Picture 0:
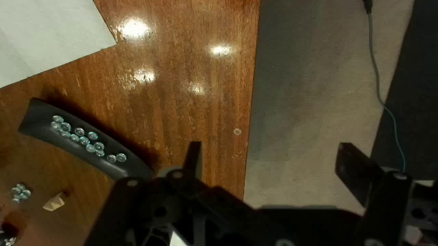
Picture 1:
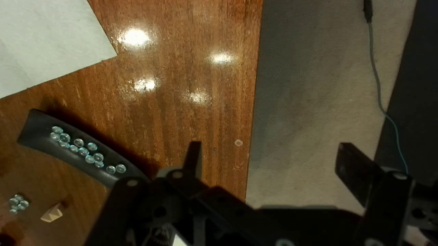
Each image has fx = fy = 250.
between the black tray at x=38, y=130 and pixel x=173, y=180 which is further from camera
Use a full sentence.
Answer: Of the pair the black tray at x=38, y=130 and pixel x=173, y=180, the one farther out is the black tray at x=38, y=130.
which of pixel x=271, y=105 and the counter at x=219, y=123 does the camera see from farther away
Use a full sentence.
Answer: Of the pair pixel x=271, y=105 and the counter at x=219, y=123, the one farther out is pixel x=271, y=105.
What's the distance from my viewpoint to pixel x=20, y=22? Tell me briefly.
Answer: Measured from the camera, pixel x=20, y=22 is 39.2 centimeters away.
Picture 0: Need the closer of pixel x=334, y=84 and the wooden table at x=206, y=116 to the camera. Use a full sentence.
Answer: In the depth comparison of pixel x=334, y=84 and the wooden table at x=206, y=116, the closer one is the wooden table at x=206, y=116.
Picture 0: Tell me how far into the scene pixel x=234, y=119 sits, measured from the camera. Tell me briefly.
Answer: Pixel x=234, y=119 lies at roughly 47.3 centimeters from the camera.
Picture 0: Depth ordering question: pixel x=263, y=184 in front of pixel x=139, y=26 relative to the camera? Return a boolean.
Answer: False
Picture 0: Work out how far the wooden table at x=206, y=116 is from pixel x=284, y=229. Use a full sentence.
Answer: As the crow flies, the wooden table at x=206, y=116 to pixel x=284, y=229 is 40.5 centimeters.
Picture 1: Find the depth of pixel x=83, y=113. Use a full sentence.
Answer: The estimated depth of pixel x=83, y=113 from the camera is 47.6 centimeters.
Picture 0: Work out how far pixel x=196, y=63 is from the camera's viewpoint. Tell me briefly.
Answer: In camera coordinates, pixel x=196, y=63 has a depth of 41.8 centimeters.
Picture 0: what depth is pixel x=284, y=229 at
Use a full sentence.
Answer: From where the picture was taken, pixel x=284, y=229 is about 7.5 centimeters away.
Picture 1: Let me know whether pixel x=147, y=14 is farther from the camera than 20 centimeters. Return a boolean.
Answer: True
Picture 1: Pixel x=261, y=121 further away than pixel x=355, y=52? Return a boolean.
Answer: True
